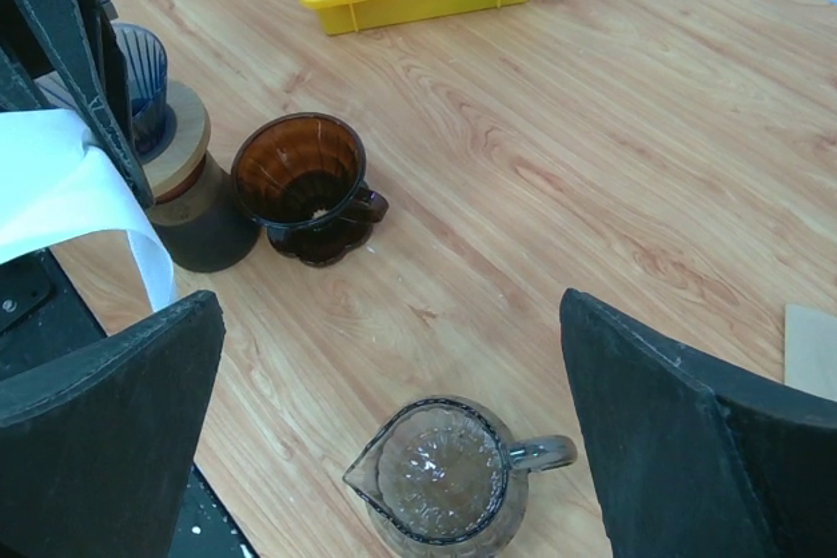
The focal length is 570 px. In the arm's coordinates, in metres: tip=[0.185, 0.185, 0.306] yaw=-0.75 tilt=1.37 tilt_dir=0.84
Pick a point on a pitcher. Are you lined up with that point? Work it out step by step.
Pitcher: at (438, 471)
Going straight down, the gripper lands at: (420, 434)
Offset right in the image ~ 0.009 m
Offset up in the image ~ -0.020 m
Image right, in the arm's axes = (cos(yaw), sin(yaw)) = (cos(-0.75), sin(-0.75)) = (0.732, -0.682)
Image up, in the arm's axes = (-sin(yaw), cos(yaw)) = (0.682, 0.732)
Move = offset right * image right + offset up * image up = 0.009 * (0.732, -0.682) + (-0.020) * (0.682, 0.732) = (-0.007, -0.021) m
New position = tip + move = (0.185, 0.185) + (-0.007, -0.021) = (0.178, 0.164) m
Distance to move = sqrt((-0.007)**2 + (-0.021)**2) = 0.022 m
Lined up (within 0.02 m)? 0.022 >= 0.02, so no
